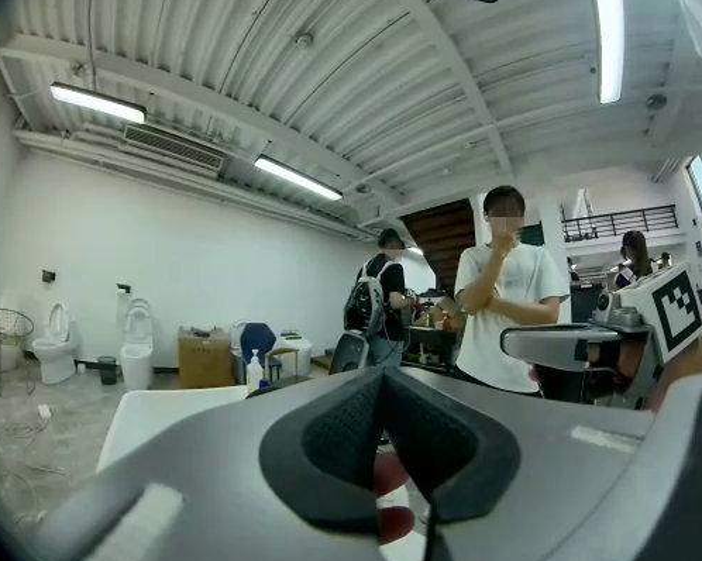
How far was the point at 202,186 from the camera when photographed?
2501 millimetres

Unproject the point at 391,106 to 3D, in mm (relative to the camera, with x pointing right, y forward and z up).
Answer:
(318, 1569, 1598)

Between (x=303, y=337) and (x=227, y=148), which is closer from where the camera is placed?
(x=227, y=148)

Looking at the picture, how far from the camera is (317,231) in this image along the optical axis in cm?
426.5

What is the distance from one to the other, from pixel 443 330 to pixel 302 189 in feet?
9.82

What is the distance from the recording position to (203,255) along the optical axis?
2921 mm

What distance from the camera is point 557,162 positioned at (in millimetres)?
1486

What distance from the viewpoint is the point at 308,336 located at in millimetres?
4053

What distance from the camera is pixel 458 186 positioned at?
2.43 m

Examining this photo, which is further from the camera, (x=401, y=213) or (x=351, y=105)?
(x=401, y=213)

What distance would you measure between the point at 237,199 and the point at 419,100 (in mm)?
2697

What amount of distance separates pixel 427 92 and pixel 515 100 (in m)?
0.81

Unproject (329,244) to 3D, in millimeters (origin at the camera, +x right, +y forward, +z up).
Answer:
(-464, 4431, 744)

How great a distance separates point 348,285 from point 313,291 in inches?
35.38

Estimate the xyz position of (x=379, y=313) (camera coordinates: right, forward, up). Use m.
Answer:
(0.194, 1.452, -0.230)

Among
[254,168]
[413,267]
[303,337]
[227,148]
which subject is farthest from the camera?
[413,267]

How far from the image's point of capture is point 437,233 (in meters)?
3.63

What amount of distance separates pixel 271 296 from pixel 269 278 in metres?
0.31

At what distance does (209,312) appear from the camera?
2.96 metres

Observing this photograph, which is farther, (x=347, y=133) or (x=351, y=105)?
(x=347, y=133)

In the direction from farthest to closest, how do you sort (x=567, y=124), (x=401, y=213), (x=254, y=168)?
1. (x=401, y=213)
2. (x=254, y=168)
3. (x=567, y=124)

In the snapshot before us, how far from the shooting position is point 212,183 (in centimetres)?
251.3

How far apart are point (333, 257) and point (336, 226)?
0.74m
